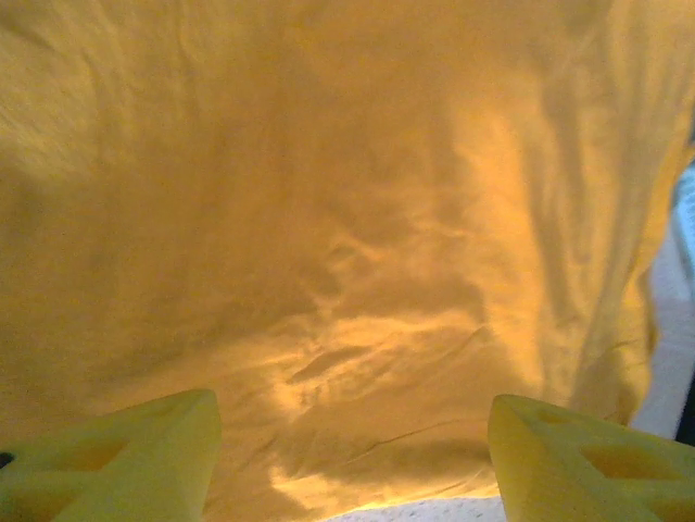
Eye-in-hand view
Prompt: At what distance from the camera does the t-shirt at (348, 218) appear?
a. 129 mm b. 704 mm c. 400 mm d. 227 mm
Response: d

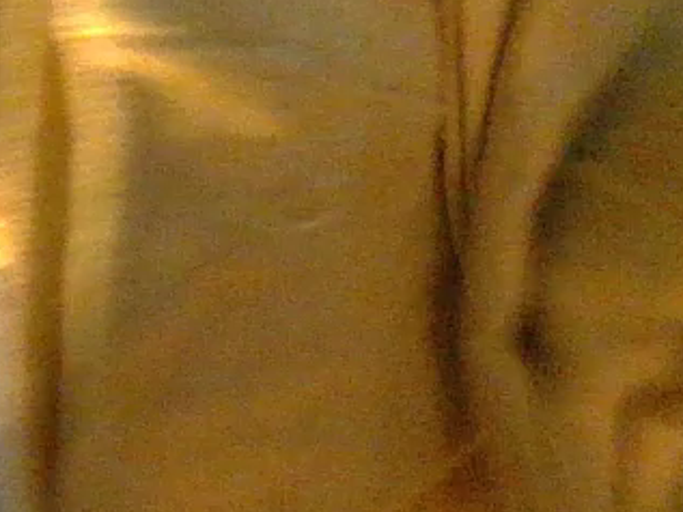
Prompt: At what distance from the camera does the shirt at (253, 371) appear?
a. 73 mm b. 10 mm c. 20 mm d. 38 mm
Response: a

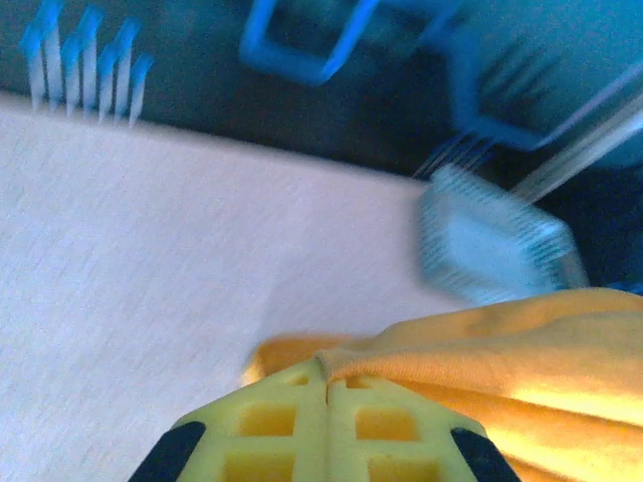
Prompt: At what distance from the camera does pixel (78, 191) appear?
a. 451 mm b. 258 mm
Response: a

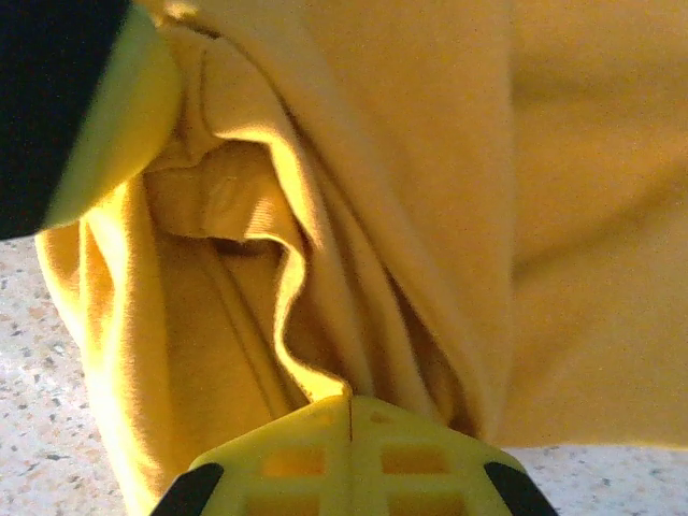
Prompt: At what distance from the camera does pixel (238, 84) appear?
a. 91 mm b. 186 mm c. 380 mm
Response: a

